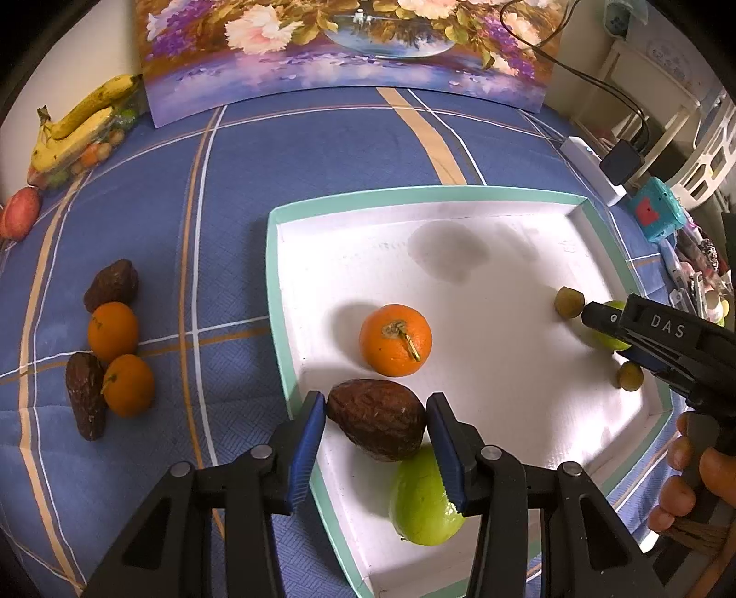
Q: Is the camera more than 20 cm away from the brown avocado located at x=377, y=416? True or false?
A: False
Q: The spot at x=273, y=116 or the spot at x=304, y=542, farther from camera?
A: The spot at x=273, y=116
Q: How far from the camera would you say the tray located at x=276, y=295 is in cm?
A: 13.2 cm
